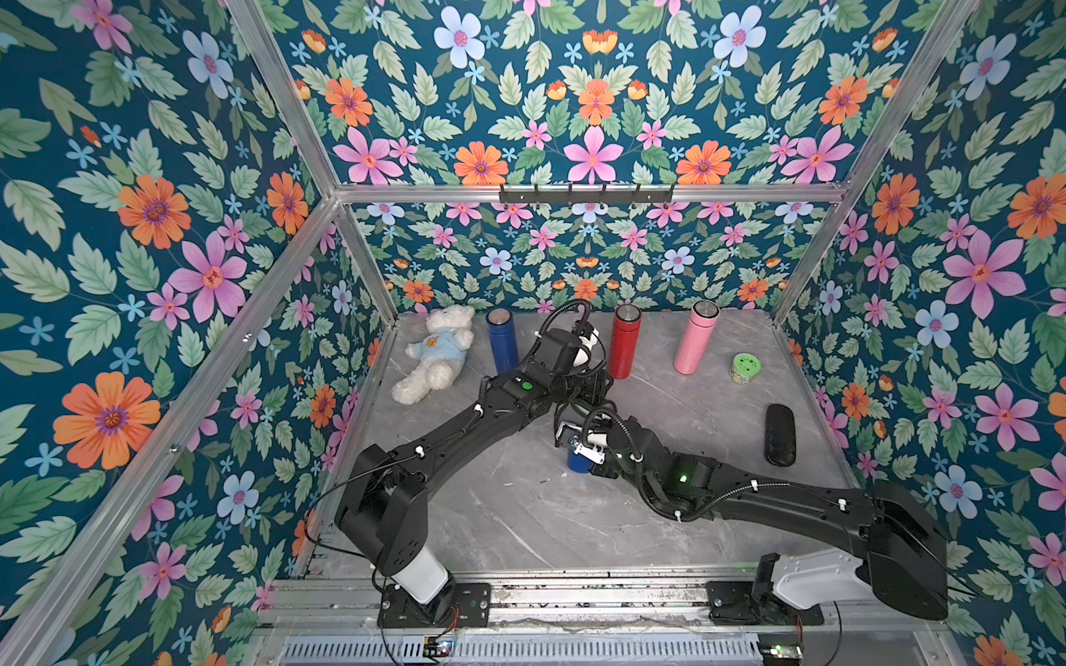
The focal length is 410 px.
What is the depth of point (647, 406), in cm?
105.6
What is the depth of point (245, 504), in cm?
72.8
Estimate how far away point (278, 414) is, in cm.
80.7
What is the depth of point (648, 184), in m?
0.951
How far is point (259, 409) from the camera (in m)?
0.762
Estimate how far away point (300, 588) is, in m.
0.784
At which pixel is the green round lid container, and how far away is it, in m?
(745, 366), 1.045 m
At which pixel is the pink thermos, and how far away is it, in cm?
(704, 313), 93.3 cm
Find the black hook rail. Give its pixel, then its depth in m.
(536, 197), 0.936 m
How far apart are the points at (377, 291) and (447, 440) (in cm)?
82.5
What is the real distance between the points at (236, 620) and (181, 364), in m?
0.453
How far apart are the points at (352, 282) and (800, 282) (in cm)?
123.0
